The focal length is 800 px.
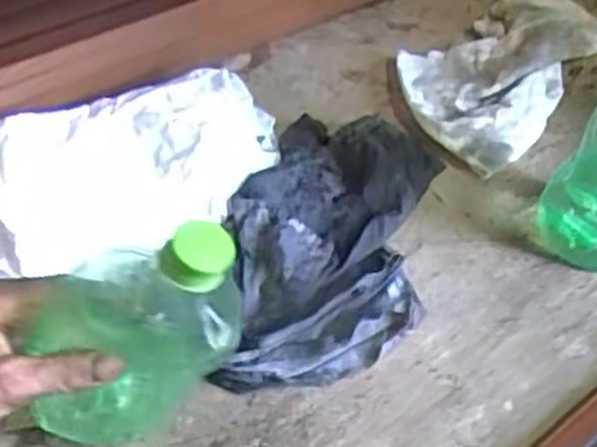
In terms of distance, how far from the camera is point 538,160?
0.672 meters

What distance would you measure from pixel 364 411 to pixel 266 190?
0.189 m

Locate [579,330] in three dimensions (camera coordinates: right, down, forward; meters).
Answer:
(0.210, 0.080, 0.566)

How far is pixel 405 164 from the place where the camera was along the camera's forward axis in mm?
634

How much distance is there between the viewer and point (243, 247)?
615 mm

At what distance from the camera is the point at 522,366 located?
0.554 metres

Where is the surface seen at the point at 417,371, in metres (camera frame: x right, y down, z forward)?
(0.085, 0.106, 0.558)

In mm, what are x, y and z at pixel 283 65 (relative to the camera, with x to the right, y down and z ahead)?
(-10, -146, 769)

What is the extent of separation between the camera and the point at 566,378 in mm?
543

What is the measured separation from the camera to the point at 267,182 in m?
0.630

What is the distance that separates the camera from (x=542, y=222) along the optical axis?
61.4cm

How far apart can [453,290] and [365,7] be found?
1.132 ft

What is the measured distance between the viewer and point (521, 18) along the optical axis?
0.749 m

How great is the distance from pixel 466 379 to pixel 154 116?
32.2 centimetres

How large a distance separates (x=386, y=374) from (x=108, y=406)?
180 millimetres

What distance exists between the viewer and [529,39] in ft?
2.380

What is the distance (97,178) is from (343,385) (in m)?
0.253
